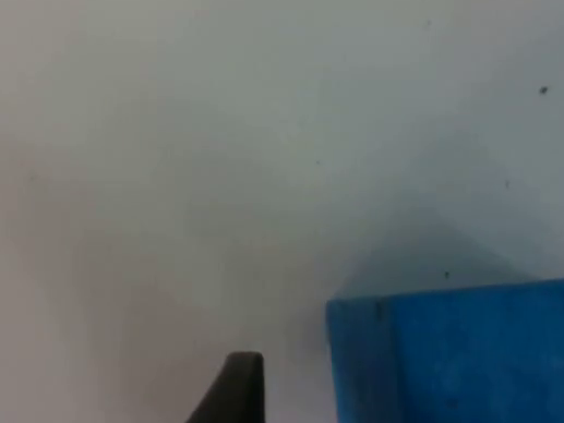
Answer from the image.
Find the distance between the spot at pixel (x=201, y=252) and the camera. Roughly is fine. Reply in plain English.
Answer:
From where the picture was taken, the spot at pixel (x=201, y=252) is about 142mm away.
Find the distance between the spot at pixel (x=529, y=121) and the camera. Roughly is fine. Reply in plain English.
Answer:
From where the picture was taken, the spot at pixel (x=529, y=121) is about 154mm away.
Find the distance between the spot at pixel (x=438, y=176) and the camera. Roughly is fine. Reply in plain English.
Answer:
From where the picture was taken, the spot at pixel (x=438, y=176) is about 150mm away.
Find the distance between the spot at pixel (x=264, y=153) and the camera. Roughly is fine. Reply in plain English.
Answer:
From where the picture was taken, the spot at pixel (x=264, y=153) is about 147mm away.
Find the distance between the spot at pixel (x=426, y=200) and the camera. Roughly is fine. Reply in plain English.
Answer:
From where the picture was taken, the spot at pixel (x=426, y=200) is about 149mm away.
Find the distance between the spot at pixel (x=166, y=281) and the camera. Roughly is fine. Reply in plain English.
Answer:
From where the picture was taken, the spot at pixel (x=166, y=281) is about 141mm away.
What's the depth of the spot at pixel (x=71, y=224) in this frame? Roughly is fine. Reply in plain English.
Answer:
The spot at pixel (x=71, y=224) lies at roughly 141mm from the camera.
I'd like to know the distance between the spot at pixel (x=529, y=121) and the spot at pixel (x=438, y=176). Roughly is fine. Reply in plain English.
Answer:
Going straight from the spot at pixel (x=529, y=121) to the spot at pixel (x=438, y=176) covers 25mm.
